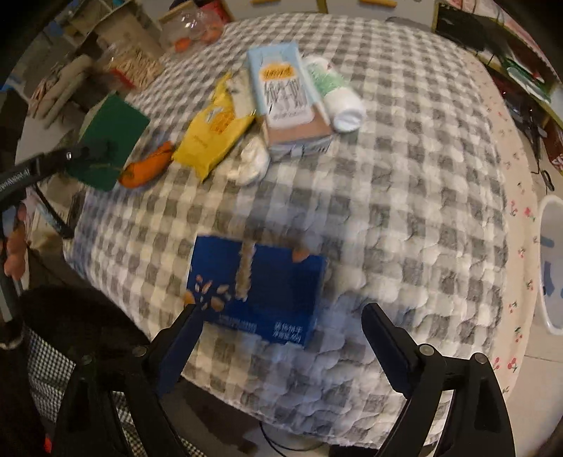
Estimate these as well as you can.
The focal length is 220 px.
The pale blue carton @ <285, 95> lies at roughly 14 cm from the camera.
In camera coordinates, the white bottle @ <338, 95> has a depth of 14 cm.
The depth of the crumpled tissue @ <252, 162> is 17 cm.
